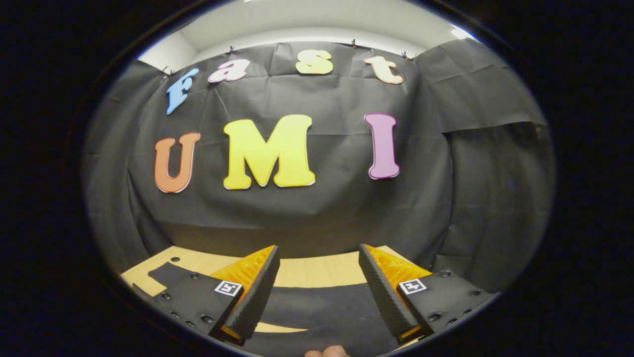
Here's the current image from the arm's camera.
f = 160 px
**Tell me the distance between point <324, 92> and the table located at <317, 272>. Measure in inches. Just the number.**
33.7

**What's the camera's distance to point <394, 238> (inches)? Just the number.**
26.7

**What's the depth of the table located at <317, 272> in this frame (inches)? Just the number.**
19.5

**How much distance lies between point <282, 103> and point <330, 81>, point to point (inches)? Just the number.**
11.3

**How far is point <324, 92> from me, looking through this camera (inches)? Just the number.**
24.7

